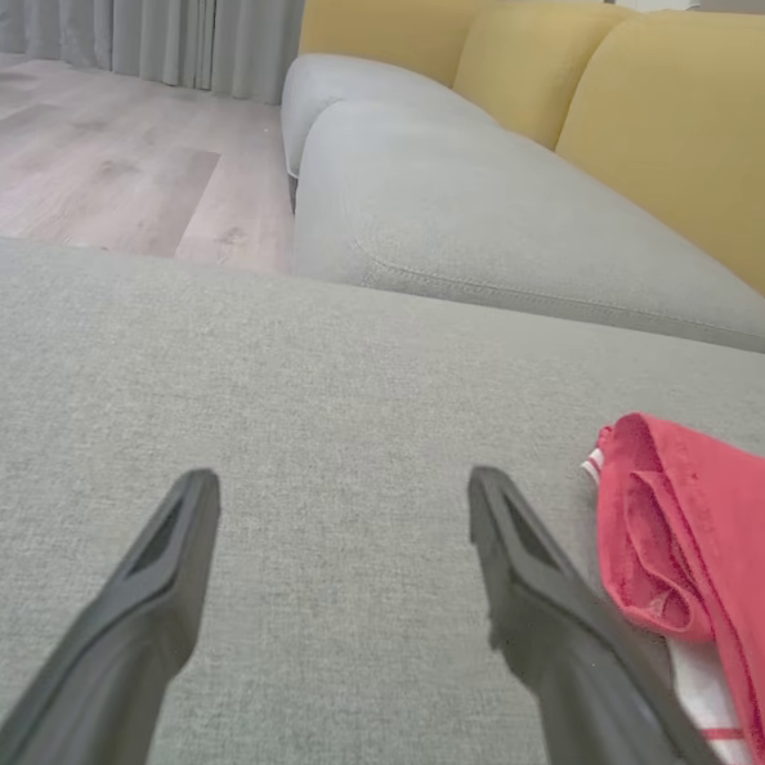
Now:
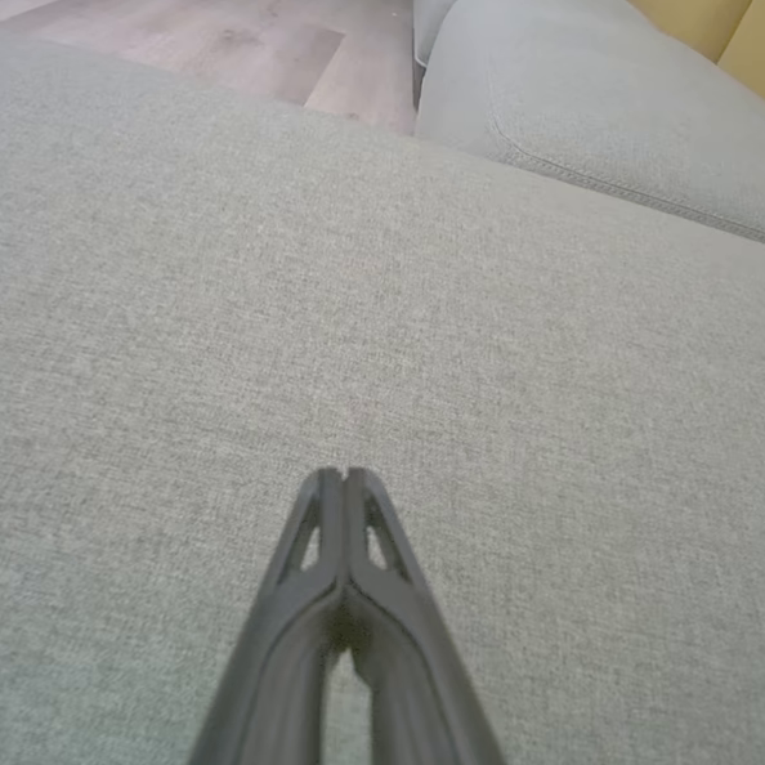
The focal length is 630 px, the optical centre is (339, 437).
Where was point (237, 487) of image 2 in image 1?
hidden
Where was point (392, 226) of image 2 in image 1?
[239, 380]
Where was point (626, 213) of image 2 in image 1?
[466, 323]
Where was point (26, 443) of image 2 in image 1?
out of view
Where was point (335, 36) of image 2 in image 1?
[211, 157]
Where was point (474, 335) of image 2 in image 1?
[318, 482]
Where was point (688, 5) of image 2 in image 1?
[522, 101]
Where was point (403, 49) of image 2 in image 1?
[277, 163]
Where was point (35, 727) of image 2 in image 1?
out of view
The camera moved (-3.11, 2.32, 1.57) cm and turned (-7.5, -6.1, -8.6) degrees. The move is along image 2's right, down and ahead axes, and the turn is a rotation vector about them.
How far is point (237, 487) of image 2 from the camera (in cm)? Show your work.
Match in image 1: hidden, so can't triangulate
Estimated depth ~ 16.3 cm
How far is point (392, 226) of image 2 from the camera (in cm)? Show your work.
Match in image 1: (239, 380)
Lens distortion: small
With the camera's turn undone = (239, 380) rotated by (7.5, 6.1, 8.6) degrees = (321, 287)
Disparity in x = 321 - 392 = -71 px
Pixels from centre = 321 - 339 = -18 px
Depth = (focal length * move right - pixels from centre * move ahead) / disparity = (630 * (-3.11) - (-18) * 1.57) / (-71) = (-1959.3 - (-28.26)) / (-71) = -1931.04 / (-71) = 27.2 cm
